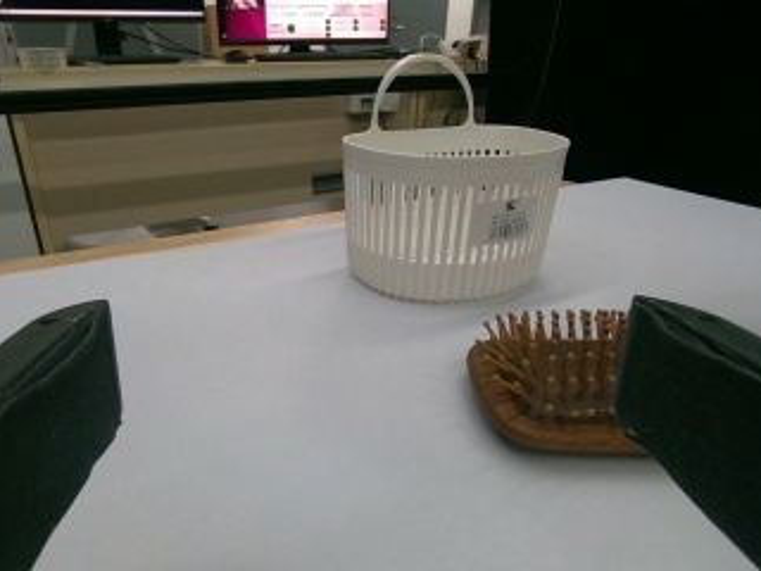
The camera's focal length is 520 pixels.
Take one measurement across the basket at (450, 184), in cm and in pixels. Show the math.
Real size: about 14.3 cm
Edge pixels: (343, 158), (552, 207)
Apparent size = sqrt((552 - 343)^2 + (207 - 158)^2) = 215 px
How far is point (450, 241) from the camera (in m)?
0.33
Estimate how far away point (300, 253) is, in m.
0.44
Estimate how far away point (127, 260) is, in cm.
43.6
